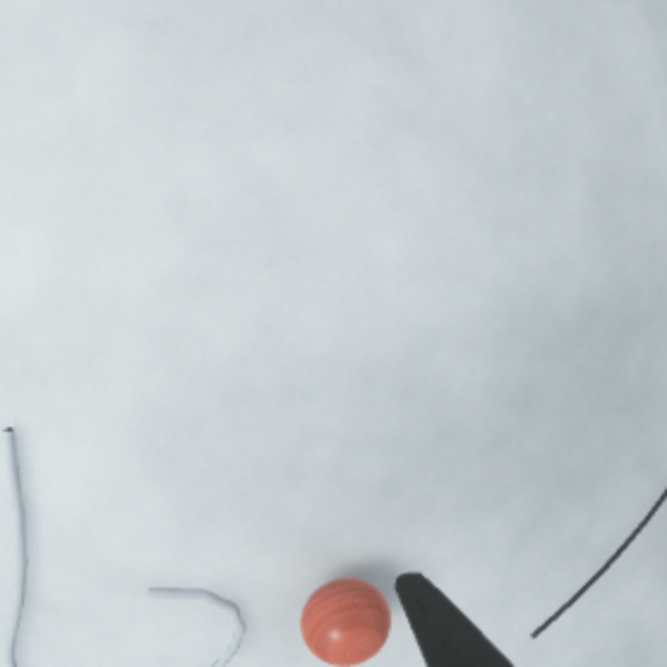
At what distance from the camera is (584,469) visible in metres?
0.23

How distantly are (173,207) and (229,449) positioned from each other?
0.09 meters

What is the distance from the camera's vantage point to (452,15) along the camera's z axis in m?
0.18

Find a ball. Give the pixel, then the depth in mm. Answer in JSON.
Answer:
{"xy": [346, 622], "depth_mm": 174}

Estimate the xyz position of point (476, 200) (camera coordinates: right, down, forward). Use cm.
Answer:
(5.8, -5.2, 19.2)

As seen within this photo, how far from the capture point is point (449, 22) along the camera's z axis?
0.581ft

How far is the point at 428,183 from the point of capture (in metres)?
0.19

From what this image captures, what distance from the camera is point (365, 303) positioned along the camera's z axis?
0.615 ft

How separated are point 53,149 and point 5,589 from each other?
0.19 meters

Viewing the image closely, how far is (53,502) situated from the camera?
17.1 cm

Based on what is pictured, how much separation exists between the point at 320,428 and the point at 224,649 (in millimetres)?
122

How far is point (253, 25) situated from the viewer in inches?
6.27

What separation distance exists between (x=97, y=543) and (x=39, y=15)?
0.704 ft

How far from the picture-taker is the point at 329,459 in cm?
19.6

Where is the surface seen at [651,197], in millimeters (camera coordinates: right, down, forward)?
(164, -69, 216)
